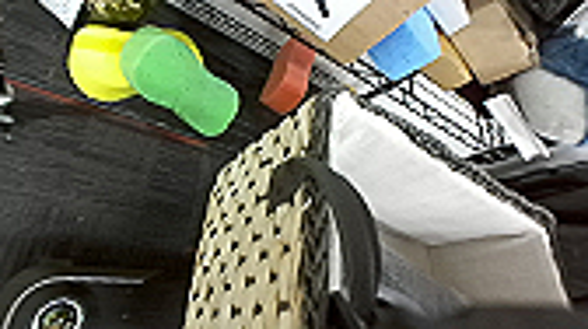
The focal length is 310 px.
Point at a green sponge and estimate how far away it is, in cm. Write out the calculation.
Position in the image: (166, 75)
Opposite edges: (131, 39), (226, 127)
Size in the image = sqrt((226 - 131)^2 + (127 - 39)^2) = 129 px
True size ≈ 22.8 cm
Depth = focal length * true size / size in the image = 310 * 22.8 / 129 = 54.8 cm
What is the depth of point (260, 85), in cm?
98.8
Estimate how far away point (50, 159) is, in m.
0.609
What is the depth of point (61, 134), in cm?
63.0
